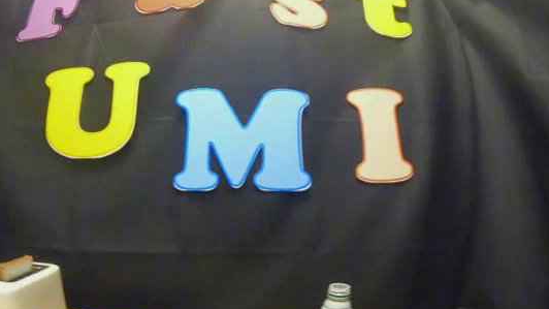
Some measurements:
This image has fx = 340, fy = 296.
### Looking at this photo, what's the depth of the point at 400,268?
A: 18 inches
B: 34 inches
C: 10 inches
B

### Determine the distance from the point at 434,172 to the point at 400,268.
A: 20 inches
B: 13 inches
B

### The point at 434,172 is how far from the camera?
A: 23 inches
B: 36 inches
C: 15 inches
B

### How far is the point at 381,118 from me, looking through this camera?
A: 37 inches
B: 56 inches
A

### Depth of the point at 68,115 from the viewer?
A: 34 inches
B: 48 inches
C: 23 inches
A

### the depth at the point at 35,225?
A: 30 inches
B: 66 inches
A

